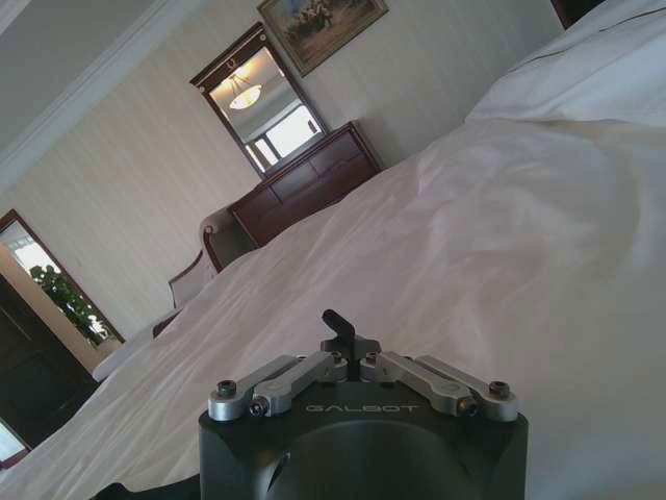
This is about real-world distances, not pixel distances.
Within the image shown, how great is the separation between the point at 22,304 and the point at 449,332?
5204 millimetres

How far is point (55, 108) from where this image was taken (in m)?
3.418

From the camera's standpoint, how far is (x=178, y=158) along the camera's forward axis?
3.521 m

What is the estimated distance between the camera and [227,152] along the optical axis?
11.295 feet

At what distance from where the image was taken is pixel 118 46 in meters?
3.192

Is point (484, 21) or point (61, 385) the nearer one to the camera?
point (484, 21)

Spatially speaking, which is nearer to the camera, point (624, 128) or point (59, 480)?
point (624, 128)

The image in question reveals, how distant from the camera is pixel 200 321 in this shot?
1074mm

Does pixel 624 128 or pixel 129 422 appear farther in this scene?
pixel 129 422

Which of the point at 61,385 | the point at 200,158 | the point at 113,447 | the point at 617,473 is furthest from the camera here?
the point at 61,385

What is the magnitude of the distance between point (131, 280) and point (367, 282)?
399.8cm

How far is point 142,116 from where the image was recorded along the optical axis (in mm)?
3441

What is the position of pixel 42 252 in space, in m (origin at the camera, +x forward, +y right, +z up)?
(4.223, -2.993, 0.009)

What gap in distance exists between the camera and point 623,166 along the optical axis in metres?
0.383

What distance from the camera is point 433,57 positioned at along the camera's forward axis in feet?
9.817

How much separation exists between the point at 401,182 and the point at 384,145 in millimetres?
2392

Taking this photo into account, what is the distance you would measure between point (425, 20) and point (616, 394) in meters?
3.302

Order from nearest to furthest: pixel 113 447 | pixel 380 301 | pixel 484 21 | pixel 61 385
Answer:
pixel 380 301
pixel 113 447
pixel 484 21
pixel 61 385

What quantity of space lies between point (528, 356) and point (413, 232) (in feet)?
1.131

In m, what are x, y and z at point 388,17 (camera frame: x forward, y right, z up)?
(2.948, 0.438, 1.721)

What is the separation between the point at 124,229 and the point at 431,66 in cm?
303.1

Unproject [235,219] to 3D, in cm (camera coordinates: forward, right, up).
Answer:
(316.0, -71.9, 26.5)

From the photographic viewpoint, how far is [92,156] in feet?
11.887
